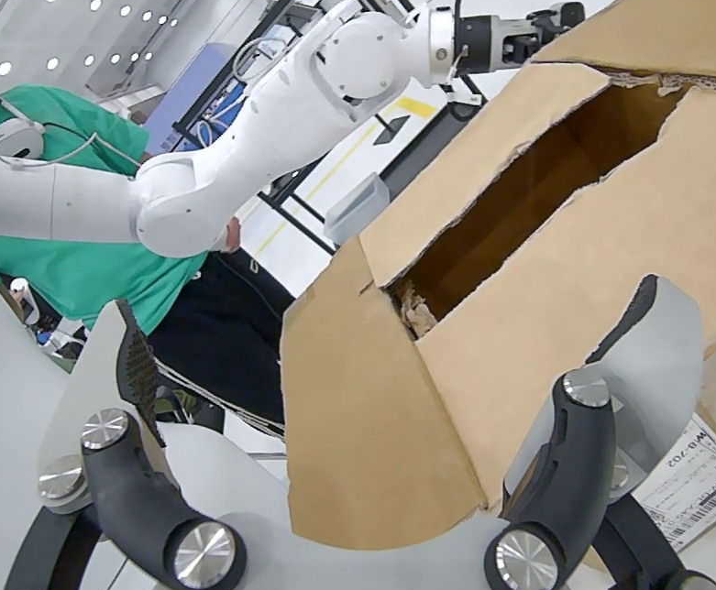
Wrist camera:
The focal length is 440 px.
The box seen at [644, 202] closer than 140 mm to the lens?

no

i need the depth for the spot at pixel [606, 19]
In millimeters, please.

Depth: 322 mm.

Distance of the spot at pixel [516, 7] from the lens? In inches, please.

Depth: 109.6 in.

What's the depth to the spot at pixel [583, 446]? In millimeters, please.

I'd say 74 mm.

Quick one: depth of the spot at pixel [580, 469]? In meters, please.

0.072 m or so.

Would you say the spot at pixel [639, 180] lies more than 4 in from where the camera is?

yes

